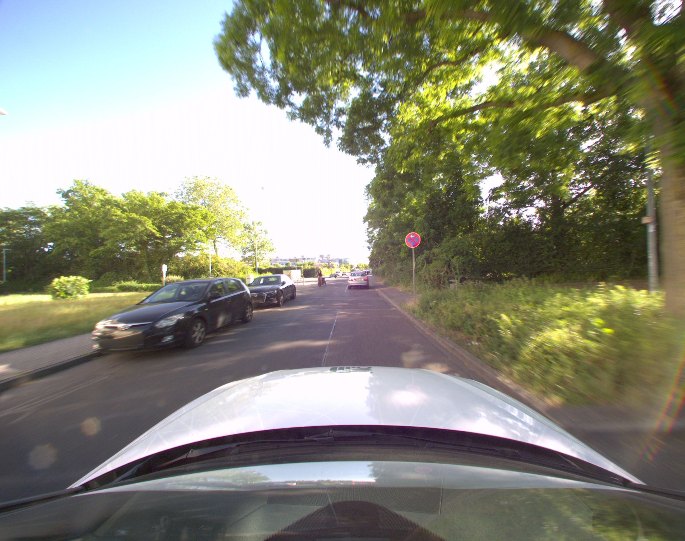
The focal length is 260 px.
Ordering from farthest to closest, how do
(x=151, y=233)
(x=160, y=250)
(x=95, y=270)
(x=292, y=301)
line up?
(x=95, y=270) > (x=160, y=250) > (x=151, y=233) > (x=292, y=301)

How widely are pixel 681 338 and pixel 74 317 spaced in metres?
15.9

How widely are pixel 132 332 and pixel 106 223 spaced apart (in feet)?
105

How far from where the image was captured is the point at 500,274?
15861mm

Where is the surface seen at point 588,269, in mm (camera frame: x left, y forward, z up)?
(-12991, 13816, -49)

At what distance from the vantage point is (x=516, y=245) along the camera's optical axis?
15060 millimetres

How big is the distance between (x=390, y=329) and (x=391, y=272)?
56.3ft

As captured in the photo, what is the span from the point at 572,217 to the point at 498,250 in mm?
5090

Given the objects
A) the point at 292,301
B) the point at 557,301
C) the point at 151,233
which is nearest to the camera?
the point at 557,301

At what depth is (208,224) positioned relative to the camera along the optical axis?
1365 inches

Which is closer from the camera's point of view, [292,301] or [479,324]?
[479,324]

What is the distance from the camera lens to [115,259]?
33.7 metres

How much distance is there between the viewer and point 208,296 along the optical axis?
6.13 m

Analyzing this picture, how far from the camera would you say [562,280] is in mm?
14223

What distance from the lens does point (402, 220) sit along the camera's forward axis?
17120 millimetres

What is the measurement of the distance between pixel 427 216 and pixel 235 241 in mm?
27622

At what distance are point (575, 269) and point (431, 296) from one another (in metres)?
11.8

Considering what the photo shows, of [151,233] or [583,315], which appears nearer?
[583,315]

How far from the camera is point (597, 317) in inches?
154

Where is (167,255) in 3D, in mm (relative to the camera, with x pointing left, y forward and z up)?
(20389, 29127, 1529)

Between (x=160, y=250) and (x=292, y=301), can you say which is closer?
(x=292, y=301)

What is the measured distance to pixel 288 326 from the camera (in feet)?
22.9

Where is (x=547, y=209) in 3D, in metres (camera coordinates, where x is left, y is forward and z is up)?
(-13.04, 16.73, 3.86)
